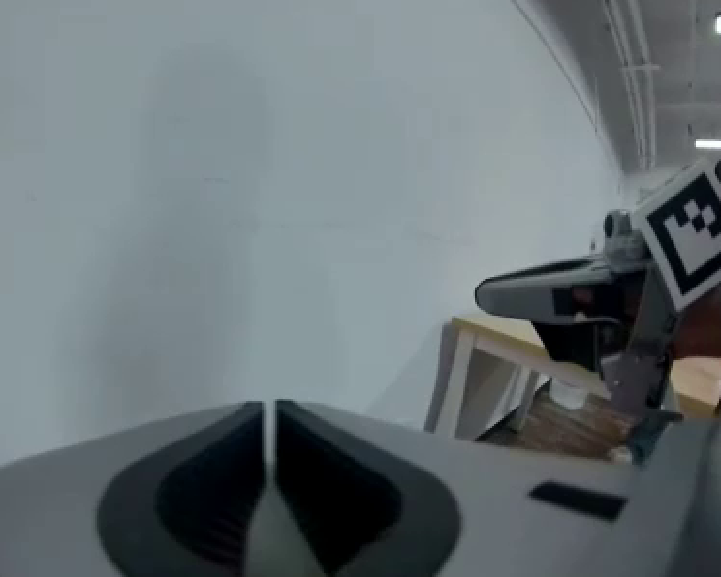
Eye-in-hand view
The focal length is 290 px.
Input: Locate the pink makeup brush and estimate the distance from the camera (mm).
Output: No pink makeup brush in this image.
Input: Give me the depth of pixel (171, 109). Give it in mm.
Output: 323
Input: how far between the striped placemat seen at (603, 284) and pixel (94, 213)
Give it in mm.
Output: Not in frame.
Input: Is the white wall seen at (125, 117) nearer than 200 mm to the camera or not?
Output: No.
